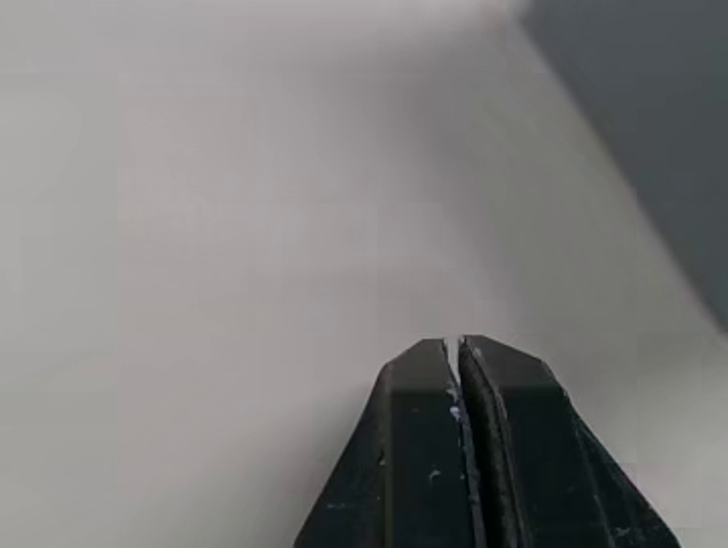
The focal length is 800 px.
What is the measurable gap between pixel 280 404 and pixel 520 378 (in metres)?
0.033

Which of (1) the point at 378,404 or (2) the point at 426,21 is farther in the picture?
(2) the point at 426,21

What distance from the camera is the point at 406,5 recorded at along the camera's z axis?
134 millimetres

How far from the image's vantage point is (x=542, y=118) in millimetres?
127

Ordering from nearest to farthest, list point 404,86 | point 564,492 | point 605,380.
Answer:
point 564,492, point 605,380, point 404,86

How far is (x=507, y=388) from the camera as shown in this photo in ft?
0.248

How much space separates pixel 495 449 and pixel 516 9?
3.61 inches

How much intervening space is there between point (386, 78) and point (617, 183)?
39 millimetres

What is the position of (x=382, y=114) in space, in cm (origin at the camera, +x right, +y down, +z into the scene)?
(0.3, -2.4, 12.2)

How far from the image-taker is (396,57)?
0.421ft

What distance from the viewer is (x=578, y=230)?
11.6 centimetres

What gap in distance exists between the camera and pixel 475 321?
4.22 inches

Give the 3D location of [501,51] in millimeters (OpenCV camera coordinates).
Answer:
(23, -37, 132)

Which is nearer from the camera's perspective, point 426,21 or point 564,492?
point 564,492

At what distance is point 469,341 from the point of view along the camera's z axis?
91 mm

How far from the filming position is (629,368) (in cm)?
10.5

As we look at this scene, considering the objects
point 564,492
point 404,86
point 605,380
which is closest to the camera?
point 564,492

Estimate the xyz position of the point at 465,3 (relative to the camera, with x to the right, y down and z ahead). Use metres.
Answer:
(0.017, -0.046, 0.136)

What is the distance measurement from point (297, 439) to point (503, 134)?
59 mm

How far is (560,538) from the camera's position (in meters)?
0.061

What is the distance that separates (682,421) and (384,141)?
0.057 metres
